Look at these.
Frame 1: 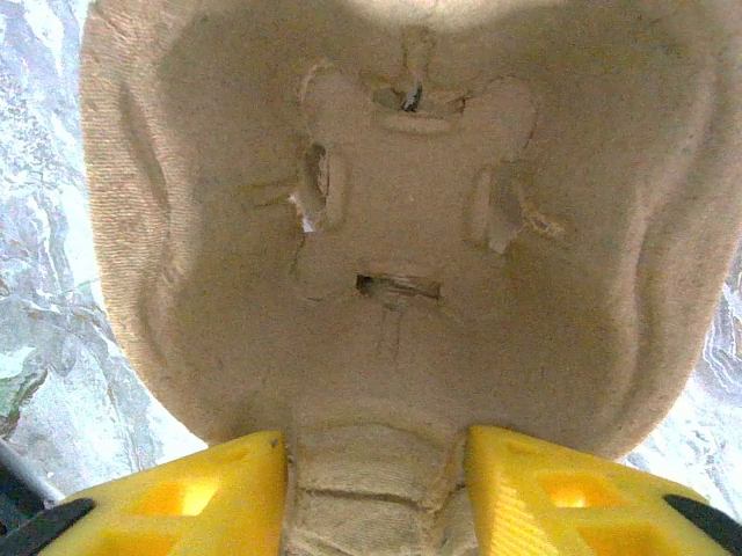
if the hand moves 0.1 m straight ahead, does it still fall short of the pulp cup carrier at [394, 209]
nope
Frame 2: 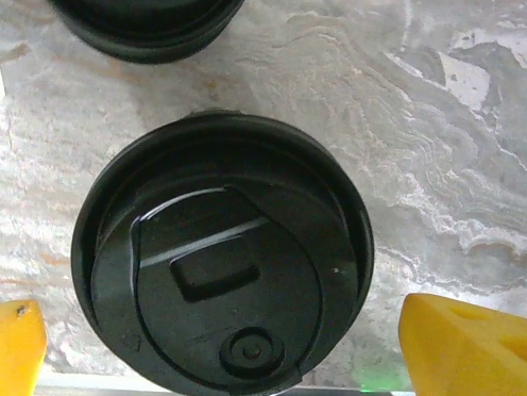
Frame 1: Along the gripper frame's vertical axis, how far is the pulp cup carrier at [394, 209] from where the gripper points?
up: 0.038 m
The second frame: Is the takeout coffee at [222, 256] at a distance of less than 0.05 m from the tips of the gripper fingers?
yep
